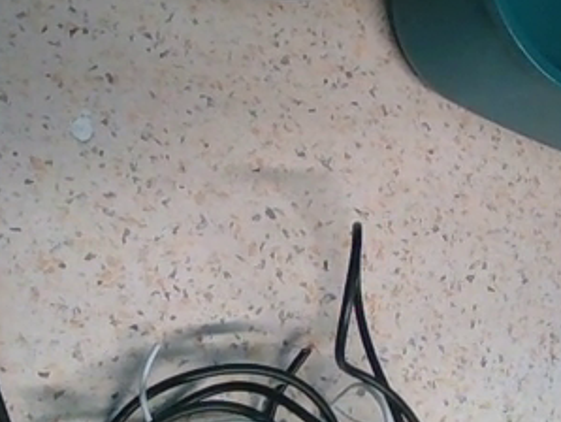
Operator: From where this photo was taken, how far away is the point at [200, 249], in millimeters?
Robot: Its depth is about 247 millimeters.
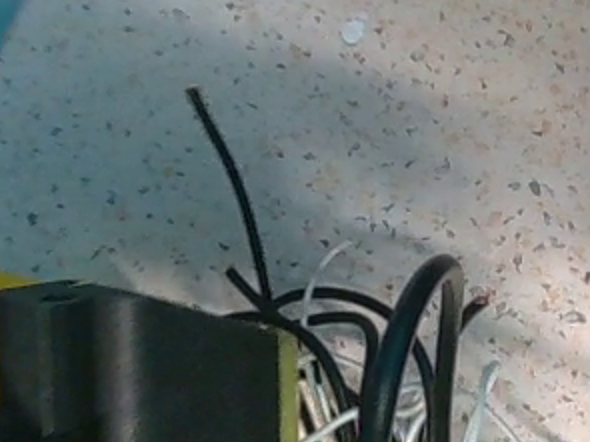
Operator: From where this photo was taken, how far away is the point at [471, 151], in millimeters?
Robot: Its depth is about 227 millimeters.
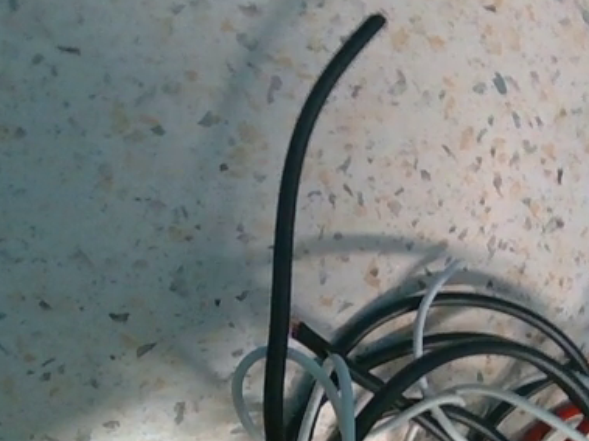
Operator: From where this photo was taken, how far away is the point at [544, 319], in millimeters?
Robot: Its depth is about 148 millimeters.
